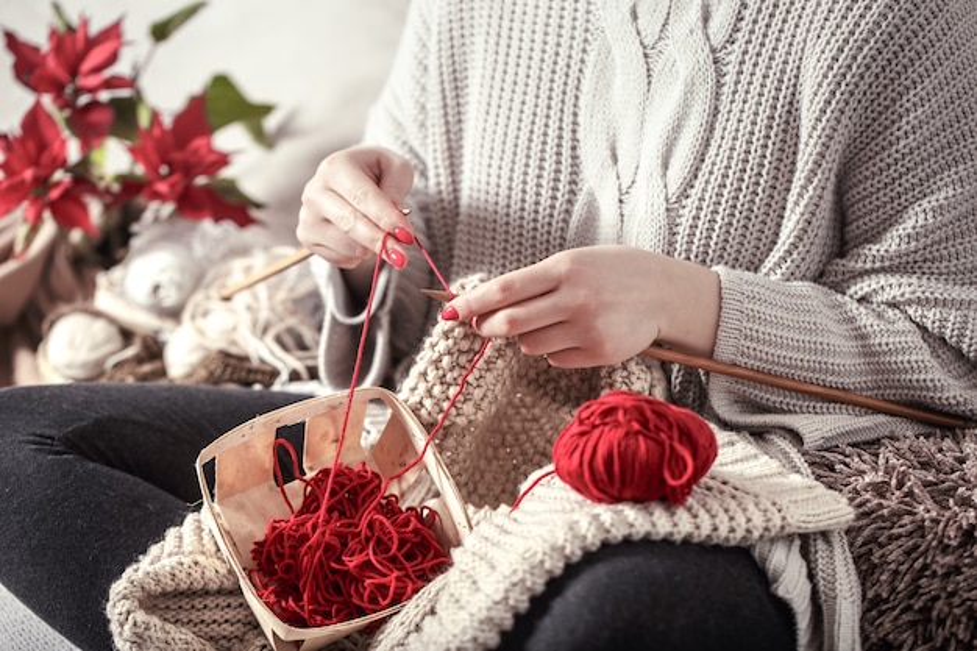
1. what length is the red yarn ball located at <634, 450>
0.3 ft
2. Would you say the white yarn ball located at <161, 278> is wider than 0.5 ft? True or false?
False
